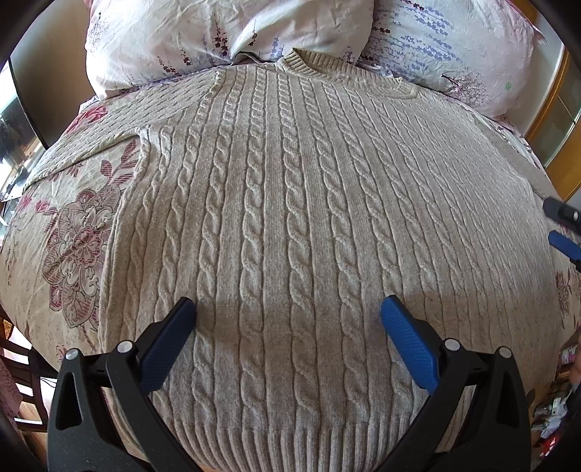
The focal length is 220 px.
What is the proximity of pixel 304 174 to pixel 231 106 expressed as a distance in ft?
0.42

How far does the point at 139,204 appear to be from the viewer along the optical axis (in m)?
0.13

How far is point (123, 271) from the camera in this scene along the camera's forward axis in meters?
0.11

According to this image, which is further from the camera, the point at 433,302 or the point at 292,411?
the point at 433,302

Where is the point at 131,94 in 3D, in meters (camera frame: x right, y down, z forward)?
(-0.267, -0.241, 0.247)

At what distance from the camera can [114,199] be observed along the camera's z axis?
0.14 metres

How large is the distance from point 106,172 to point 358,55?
1.251 feet

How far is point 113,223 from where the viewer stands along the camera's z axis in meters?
0.12

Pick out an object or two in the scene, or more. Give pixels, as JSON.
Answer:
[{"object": "beige cable-knit sweater", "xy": [291, 203]}]

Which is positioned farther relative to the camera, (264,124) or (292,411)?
(264,124)

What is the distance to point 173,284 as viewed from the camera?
11.2 centimetres

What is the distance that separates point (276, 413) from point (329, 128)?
0.21 metres

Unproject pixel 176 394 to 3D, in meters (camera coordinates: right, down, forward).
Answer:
(-0.058, 0.080, 0.082)

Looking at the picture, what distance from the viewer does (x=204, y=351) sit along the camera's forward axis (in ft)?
0.32

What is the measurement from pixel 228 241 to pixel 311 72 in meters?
0.28

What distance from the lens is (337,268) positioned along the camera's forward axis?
122 mm

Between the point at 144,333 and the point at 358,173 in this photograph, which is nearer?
the point at 144,333

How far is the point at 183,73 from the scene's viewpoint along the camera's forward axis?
0.27 m
